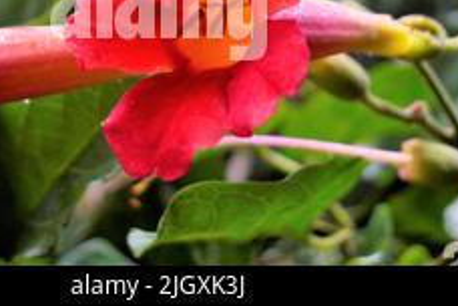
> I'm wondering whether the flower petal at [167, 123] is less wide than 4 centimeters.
Yep
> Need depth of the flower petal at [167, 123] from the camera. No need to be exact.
34 centimeters
